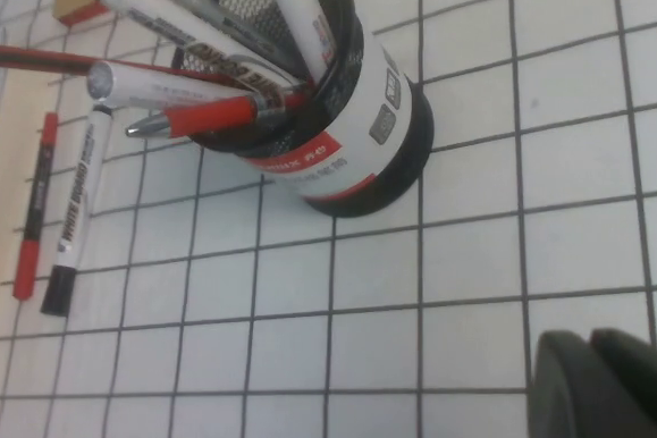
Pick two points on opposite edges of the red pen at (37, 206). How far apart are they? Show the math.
Actual size ≈ 14.1 cm
Opposite edges: (21, 300), (54, 113)
Apparent size = √((54 - 21)² + (300 - 113)²) = 190 px
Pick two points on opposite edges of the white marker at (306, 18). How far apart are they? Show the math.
Actual size ≈ 1.5 cm
Opposite edges: (288, 27), (323, 10)
Apparent size = √((323 - 288)² + (27 - 10)²) = 39 px
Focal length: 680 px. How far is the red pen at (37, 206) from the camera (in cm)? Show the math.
Depth = focal length × actual size / apparent size = 680 × 14.1 / 190 = 50.5 cm
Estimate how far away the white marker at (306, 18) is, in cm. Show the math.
Depth = focal length × actual size / apparent size = 680 × 1.5 / 39 = 26.2 cm
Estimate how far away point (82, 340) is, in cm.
42.7
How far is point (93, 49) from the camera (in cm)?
51.0
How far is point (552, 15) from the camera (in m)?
0.331
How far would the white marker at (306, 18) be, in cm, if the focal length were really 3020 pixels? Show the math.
Depth = focal length × actual size / apparent size = 3020 × 1.5 / 39 = 116.2 cm
